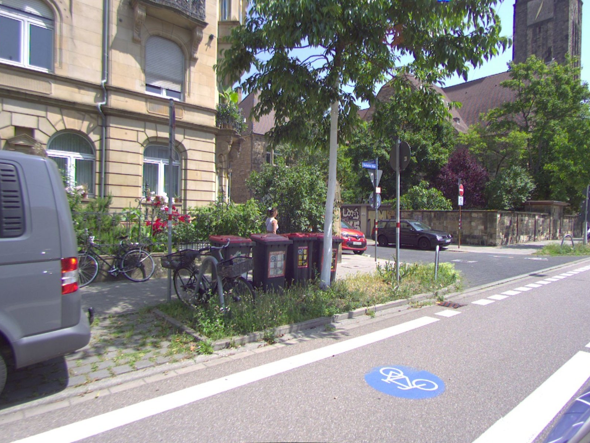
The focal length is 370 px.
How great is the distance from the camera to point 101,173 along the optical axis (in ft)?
40.7

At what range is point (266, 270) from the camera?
6.32 m

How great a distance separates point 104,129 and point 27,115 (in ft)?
6.98

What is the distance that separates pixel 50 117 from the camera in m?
11.5

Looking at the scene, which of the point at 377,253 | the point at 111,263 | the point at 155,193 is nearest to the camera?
the point at 111,263

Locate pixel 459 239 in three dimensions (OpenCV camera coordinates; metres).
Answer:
(9.39, 0.96, 20.96)

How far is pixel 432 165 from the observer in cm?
2665

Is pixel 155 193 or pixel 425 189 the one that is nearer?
pixel 155 193

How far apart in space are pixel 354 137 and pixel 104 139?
9386 millimetres

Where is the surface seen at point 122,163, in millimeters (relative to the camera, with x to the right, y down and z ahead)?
(-6013, -1955, 12745)

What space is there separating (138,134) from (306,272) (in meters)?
9.30

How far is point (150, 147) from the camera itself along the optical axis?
13942 millimetres

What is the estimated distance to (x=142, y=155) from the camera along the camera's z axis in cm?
1349

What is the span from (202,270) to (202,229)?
4509 millimetres

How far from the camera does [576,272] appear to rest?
10551 millimetres

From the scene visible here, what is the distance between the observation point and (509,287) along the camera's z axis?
8.24 m

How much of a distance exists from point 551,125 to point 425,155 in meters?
15.2

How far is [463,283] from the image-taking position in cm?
847

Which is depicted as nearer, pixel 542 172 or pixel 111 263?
pixel 111 263

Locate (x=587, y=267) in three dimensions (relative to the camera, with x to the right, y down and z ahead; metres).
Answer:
(9.29, 1.41, 11.68)

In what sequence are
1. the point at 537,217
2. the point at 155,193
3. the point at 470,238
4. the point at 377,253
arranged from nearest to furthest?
the point at 155,193 < the point at 377,253 < the point at 470,238 < the point at 537,217

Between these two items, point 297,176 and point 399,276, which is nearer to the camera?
point 399,276

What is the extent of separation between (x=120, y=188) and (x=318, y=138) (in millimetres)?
8347
